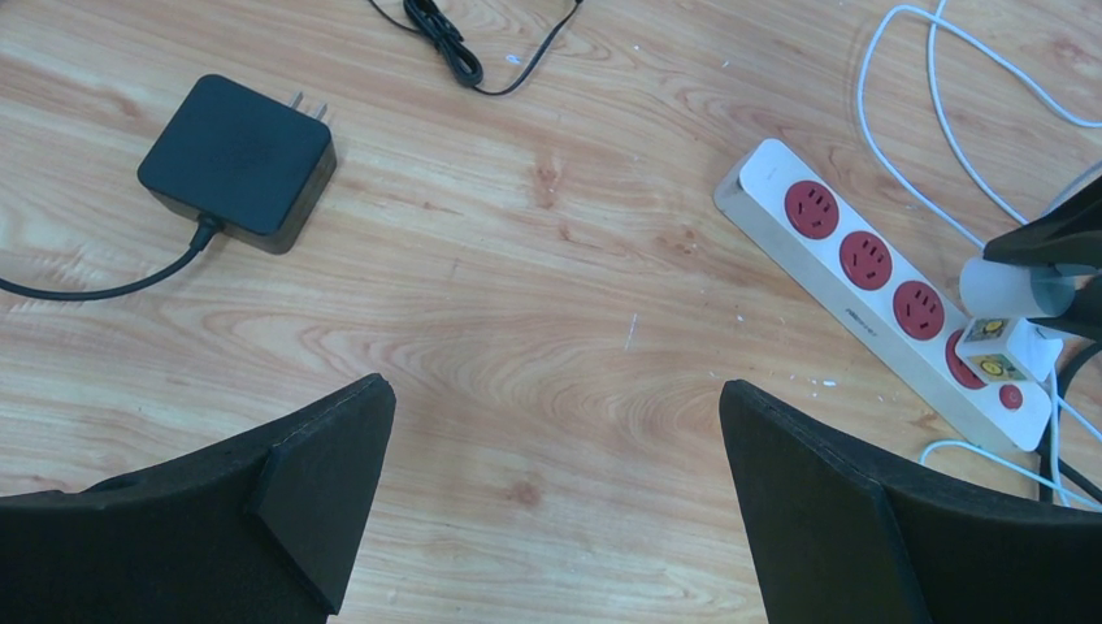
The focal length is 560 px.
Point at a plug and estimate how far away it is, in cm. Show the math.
Position in the image: (239, 165)
Opposite edges: (213, 221), (268, 97)
Apparent size = sqrt((268 - 213)^2 + (221 - 97)^2) = 136 px
True size ≈ 6.3 cm
Depth = focal length * true size / apparent size = 560 * 6.3 / 136 = 25.9 cm
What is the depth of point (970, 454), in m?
0.358
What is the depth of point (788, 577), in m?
0.105
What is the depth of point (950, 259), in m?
0.390
